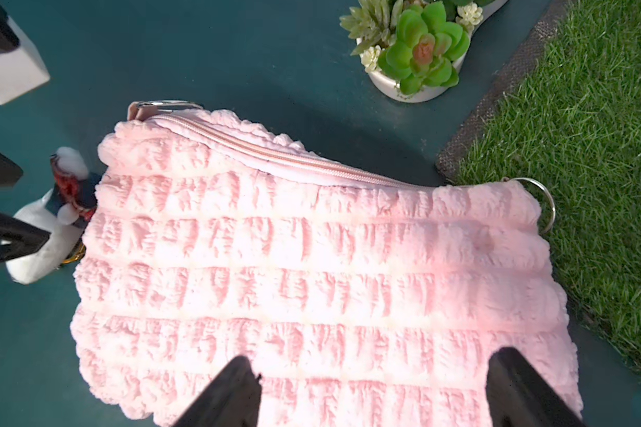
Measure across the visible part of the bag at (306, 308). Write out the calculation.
Physical span ≈ 28.8 cm
Edge pixels: (86, 255), (577, 374)
Span in the image = √((577 − 86)² + (374 − 255)²) = 505 px
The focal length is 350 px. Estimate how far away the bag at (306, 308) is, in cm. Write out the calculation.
Depth = focal length × physical span / span in the image = 350 × 28.8 / 505 = 20.0 cm
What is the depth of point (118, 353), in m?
0.203
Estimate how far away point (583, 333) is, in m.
0.234
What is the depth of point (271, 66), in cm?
30.2
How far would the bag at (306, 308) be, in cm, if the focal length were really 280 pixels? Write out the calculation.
Depth = focal length × physical span / span in the image = 280 × 28.8 / 505 = 16.0 cm
